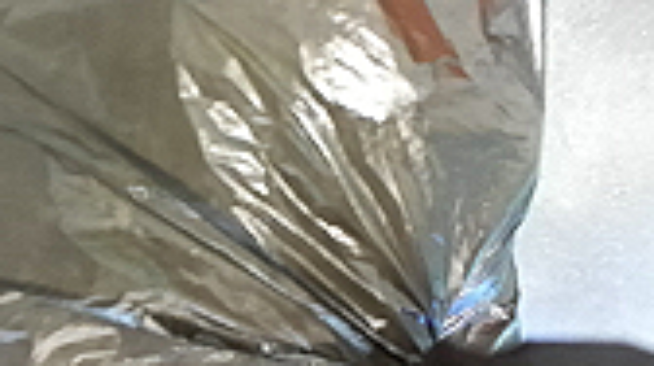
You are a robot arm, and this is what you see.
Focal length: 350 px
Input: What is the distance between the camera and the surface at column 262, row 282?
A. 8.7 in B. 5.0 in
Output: B.
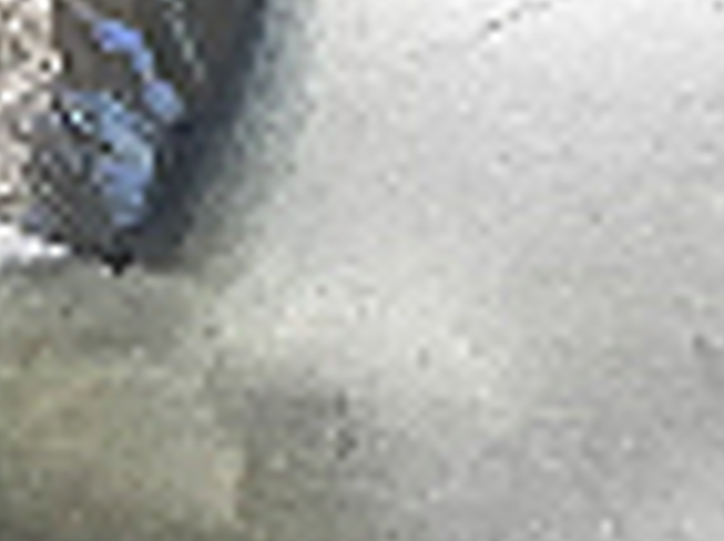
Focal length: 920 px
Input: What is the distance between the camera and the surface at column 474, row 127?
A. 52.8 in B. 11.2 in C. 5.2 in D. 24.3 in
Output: D.
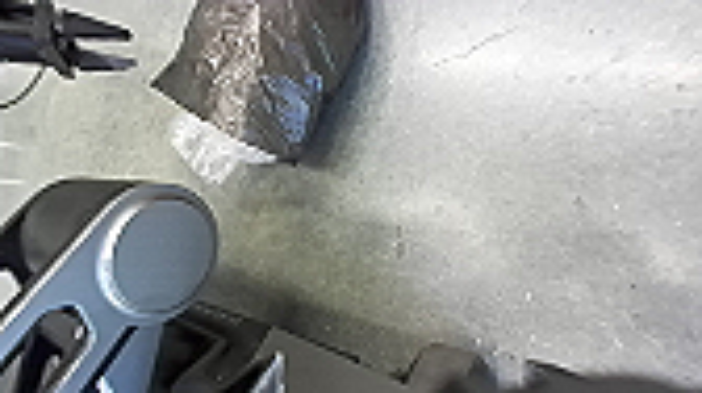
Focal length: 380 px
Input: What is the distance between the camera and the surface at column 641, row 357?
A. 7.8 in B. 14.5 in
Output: B.
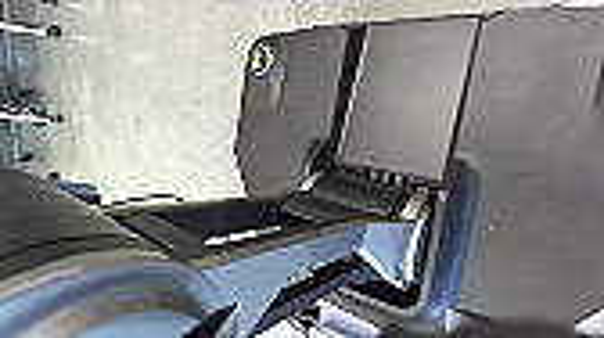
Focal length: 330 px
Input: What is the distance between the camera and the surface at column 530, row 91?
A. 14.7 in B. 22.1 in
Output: A.
